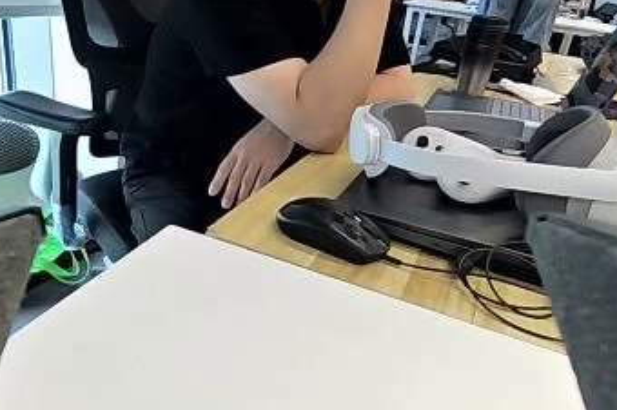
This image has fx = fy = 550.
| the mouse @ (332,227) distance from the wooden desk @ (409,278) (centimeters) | 7.8 |
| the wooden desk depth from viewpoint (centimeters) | 46.3 |
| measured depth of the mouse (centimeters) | 48.1 |
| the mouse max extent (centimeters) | 10.6 |
